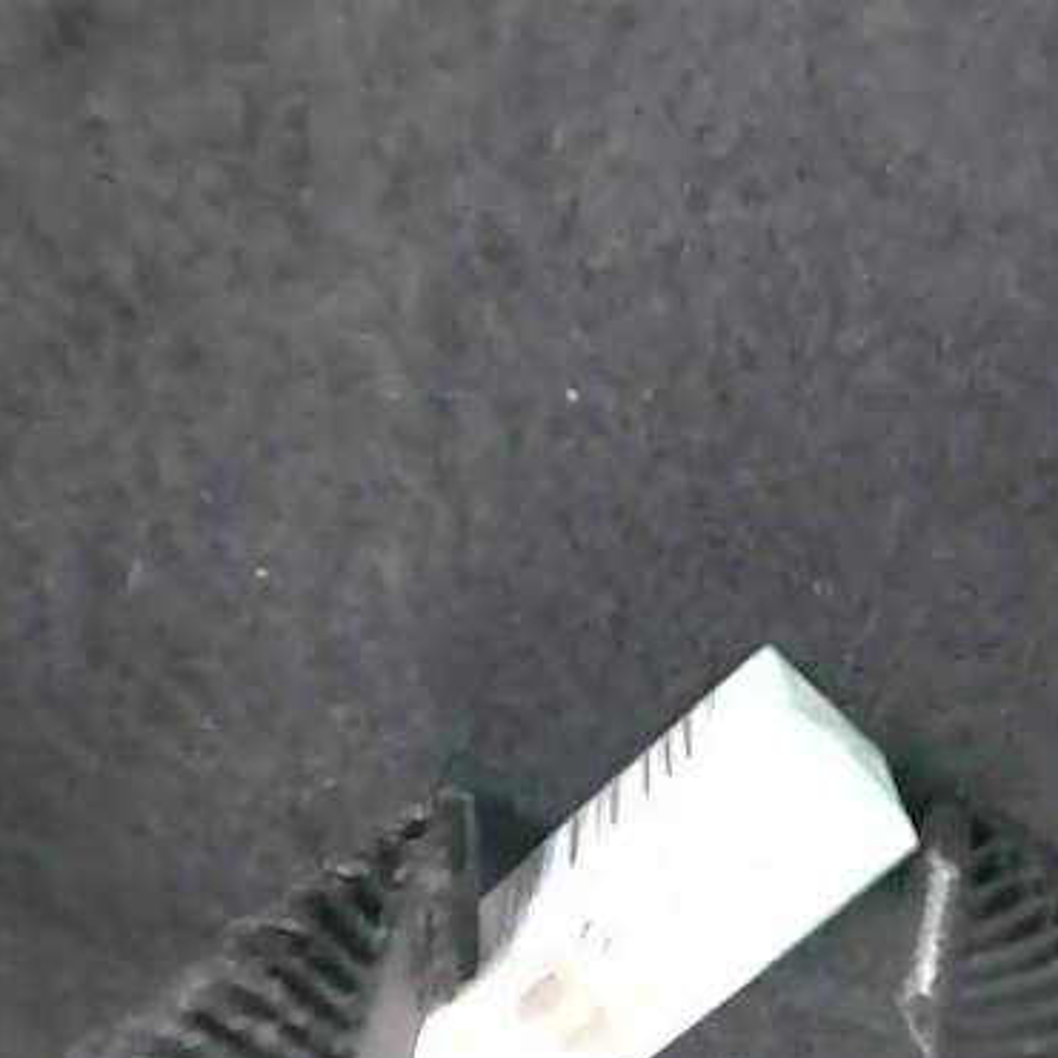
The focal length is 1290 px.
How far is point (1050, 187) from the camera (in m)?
0.102
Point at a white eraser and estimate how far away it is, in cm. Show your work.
Location: (650, 913)
Edges: (532, 855), (686, 1031)
Span in pixels = √((686 - 532)² + (1031 - 855)²) = 234 px
Real span ≈ 2.2 cm
Depth = focal length · real span / span in pixels = 1290 · 2.2 / 234 = 12.1 cm
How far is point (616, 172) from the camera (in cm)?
10.4
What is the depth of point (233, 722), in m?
0.124
